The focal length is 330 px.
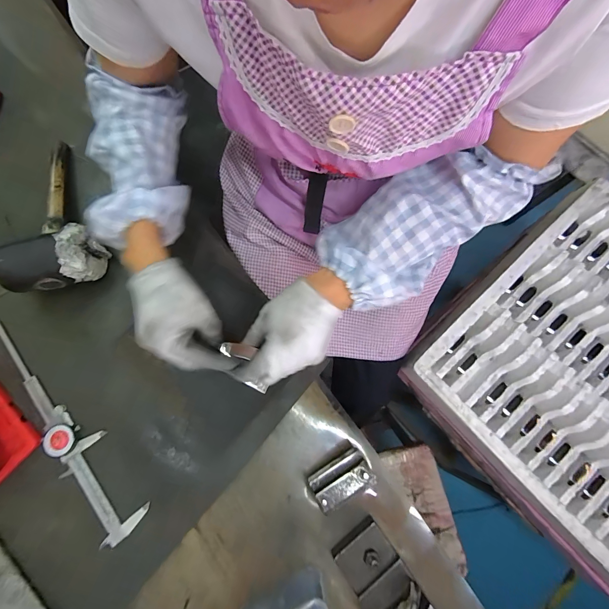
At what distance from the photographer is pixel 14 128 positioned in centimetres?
47.7

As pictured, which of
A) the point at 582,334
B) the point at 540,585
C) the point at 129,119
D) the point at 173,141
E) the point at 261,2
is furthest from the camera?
the point at 540,585

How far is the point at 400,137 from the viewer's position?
0.264 meters

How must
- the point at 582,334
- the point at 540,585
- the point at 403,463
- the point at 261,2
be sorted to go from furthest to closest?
the point at 540,585
the point at 403,463
the point at 582,334
the point at 261,2

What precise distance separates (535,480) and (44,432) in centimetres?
74.3

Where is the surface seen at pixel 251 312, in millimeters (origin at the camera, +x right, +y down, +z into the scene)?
(-77, 9, 448)

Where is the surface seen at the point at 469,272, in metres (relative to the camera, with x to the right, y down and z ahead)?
(0.392, -0.083, 0.821)

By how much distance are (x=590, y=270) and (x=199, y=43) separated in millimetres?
775

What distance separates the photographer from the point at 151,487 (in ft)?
1.346

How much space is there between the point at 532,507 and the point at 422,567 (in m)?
0.341

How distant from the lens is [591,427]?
2.012ft

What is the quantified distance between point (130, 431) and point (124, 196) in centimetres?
29.6

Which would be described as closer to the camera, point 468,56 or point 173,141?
point 468,56

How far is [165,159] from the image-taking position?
0.364 meters

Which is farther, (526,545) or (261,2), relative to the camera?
(526,545)

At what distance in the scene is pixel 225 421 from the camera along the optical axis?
429 mm

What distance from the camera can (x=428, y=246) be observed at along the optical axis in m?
0.354

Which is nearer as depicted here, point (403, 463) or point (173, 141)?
point (173, 141)

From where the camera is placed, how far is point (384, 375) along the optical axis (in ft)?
2.024

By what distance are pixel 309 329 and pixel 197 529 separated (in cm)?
29.6

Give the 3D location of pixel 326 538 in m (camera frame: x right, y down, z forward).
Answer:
(0.023, 0.279, 0.418)

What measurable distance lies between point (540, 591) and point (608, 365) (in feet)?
3.530

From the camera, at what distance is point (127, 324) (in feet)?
1.404
